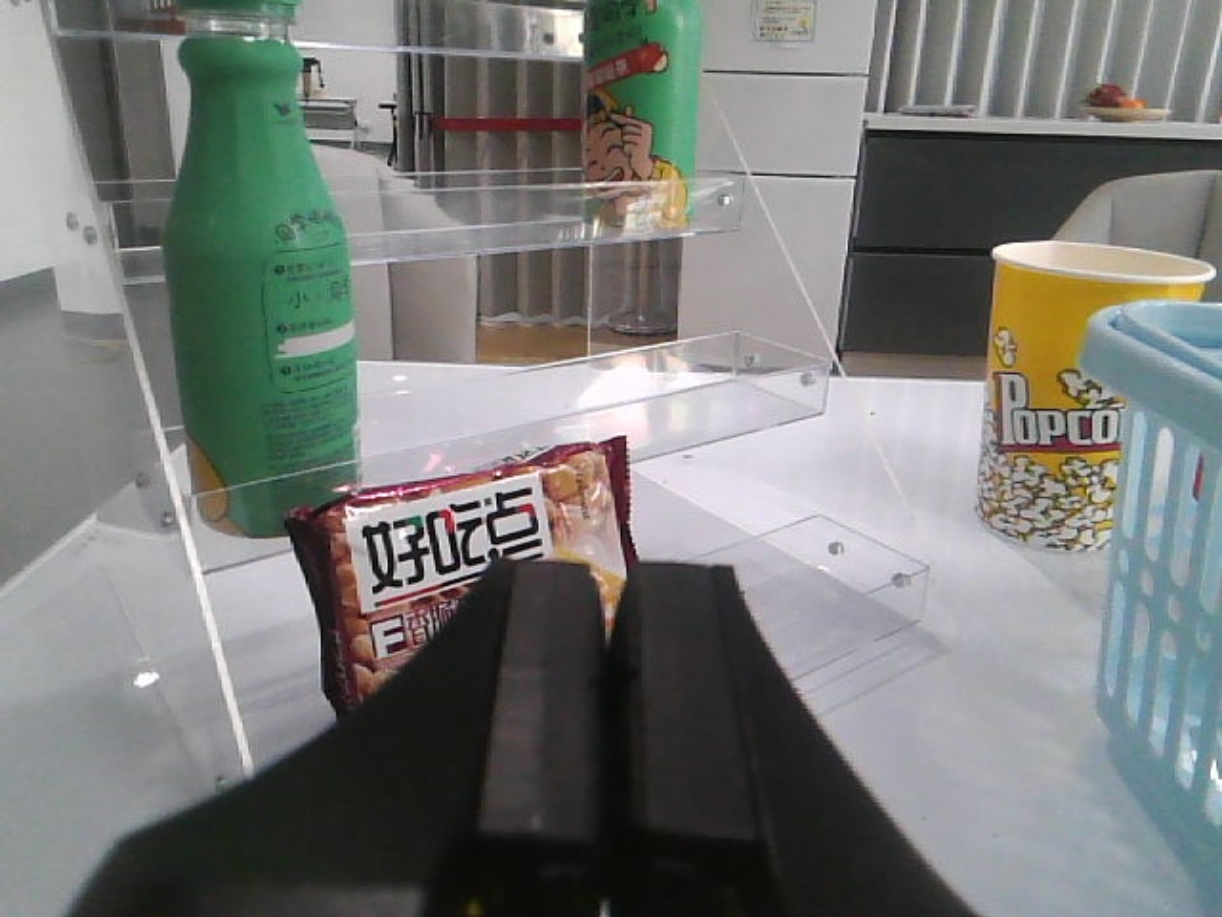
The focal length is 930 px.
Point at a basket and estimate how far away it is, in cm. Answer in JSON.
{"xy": [1165, 556], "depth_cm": 35.3}
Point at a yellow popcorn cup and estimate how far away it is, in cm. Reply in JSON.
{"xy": [1070, 404], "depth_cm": 55.4}
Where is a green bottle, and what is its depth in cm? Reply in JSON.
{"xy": [256, 289], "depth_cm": 33.2}
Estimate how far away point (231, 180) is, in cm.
32.7
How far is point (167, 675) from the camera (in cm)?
44.7
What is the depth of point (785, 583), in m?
0.546
